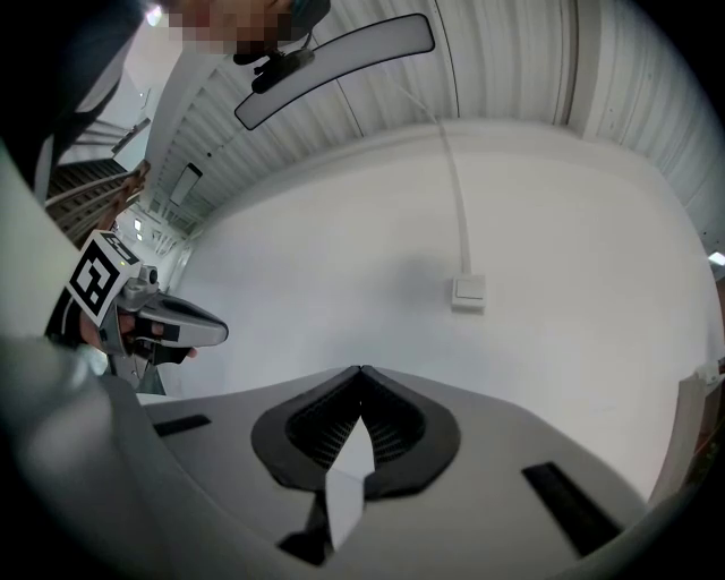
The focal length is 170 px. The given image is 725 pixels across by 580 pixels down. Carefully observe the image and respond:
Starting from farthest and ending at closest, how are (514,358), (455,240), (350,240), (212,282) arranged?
(212,282)
(350,240)
(455,240)
(514,358)

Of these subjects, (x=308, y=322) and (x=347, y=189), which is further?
(x=347, y=189)

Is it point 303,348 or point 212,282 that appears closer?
point 303,348

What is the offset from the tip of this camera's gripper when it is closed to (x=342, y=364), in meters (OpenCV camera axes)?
(-0.054, 0.187, 0.383)

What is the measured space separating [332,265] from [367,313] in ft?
0.795

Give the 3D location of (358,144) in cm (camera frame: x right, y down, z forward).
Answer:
(-2.9, -98.3, 99.5)

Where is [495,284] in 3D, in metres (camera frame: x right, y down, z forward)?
(0.367, -0.001, 0.403)

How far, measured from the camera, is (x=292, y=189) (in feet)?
3.450

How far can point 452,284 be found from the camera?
0.454 metres

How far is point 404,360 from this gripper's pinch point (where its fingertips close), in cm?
37.4

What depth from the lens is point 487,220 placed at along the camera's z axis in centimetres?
47.3

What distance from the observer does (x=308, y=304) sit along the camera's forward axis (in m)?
0.622

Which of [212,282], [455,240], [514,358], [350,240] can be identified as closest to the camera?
[514,358]

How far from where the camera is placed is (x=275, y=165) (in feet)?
4.481

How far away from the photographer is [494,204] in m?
0.481

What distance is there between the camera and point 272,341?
62.6cm

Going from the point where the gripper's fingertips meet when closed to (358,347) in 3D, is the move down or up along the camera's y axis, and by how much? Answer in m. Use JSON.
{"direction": "down", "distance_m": 0.131}

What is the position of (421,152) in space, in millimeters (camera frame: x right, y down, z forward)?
(304, -683, 723)

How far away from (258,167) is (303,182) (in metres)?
0.885

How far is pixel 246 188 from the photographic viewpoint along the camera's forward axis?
1651 mm

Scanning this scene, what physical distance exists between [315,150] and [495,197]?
139.8 cm

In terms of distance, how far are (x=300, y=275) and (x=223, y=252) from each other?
102.5 centimetres

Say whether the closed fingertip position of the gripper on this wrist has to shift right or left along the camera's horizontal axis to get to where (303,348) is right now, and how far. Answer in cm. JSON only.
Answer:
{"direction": "left", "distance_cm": 20.2}

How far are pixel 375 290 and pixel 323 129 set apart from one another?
4.398ft

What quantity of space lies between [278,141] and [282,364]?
167.2cm

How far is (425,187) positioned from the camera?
622mm

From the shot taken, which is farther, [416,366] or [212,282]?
[212,282]
